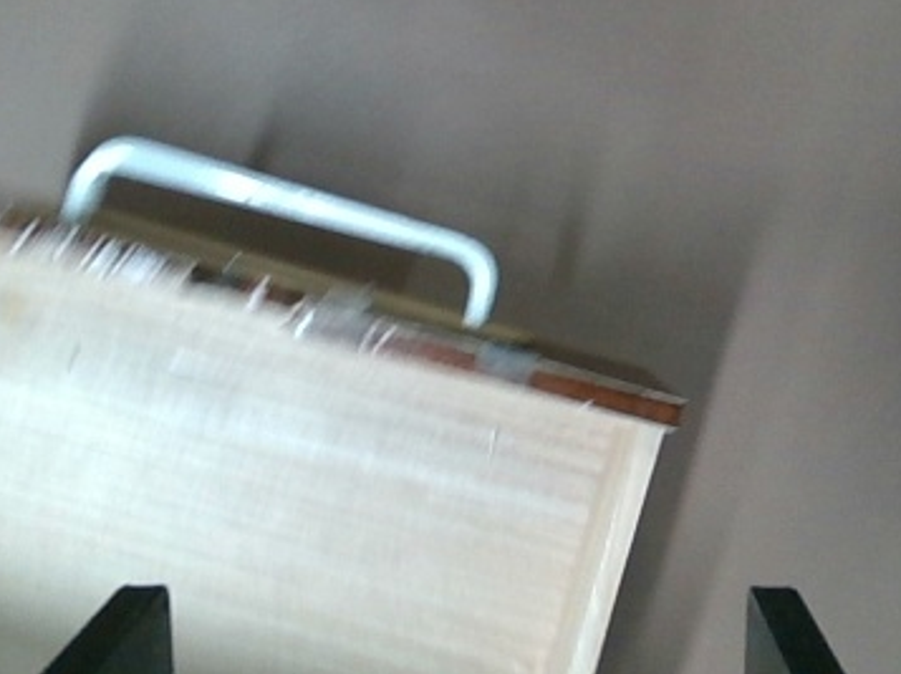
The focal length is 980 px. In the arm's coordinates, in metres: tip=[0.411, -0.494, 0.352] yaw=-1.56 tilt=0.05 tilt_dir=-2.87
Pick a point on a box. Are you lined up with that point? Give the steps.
Box: at (23, 415)
Going straight down, the gripper lands at: (487, 345)
Error right in the picture ≈ -0.198 m
Error up in the picture ≈ -0.039 m
Picture right, in the arm's axes = (cos(yaw), sin(yaw)) = (cos(-1.56), sin(-1.56)) = (0.011, -1.000)
Picture up, in the arm's axes = (-sin(yaw), cos(yaw)) = (1.000, 0.011)
Move = error right × picture right + error up × picture up = -0.198 × (0.011, -1.000) + (-0.039) × (1.000, 0.011) = (-0.041, 0.198) m
New position = tip + move = (0.411, -0.494) + (-0.041, 0.198) = (0.370, -0.296) m
Length of the move = √((-0.041)² + 0.198²) = 0.202 m
Lined up (within 0.02 m)? 0.202 ≥ 0.02, so no
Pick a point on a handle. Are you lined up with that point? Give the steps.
Handle: at (137, 157)
Going straight down, the gripper lands at: (487, 345)
Error right in the picture ≈ -0.164 m
Error up in the picture ≈ 0.066 m
Picture right, in the arm's axes = (cos(yaw), sin(yaw)) = (cos(-1.56), sin(-1.56)) = (0.011, -1.000)
Picture up, in the arm's axes = (-sin(yaw), cos(yaw)) = (1.000, 0.011)
Move = error right × picture right + error up × picture up = -0.164 × (0.011, -1.000) + 0.066 × (1.000, 0.011) = (0.064, 0.165) m
New position = tip + move = (0.411, -0.494) + (0.064, 0.165) = (0.475, -0.329) m
Length of the move = √(0.064² + 0.165²) = 0.177 m
Lined up (within 0.02 m)? 0.177 ≥ 0.02, so no
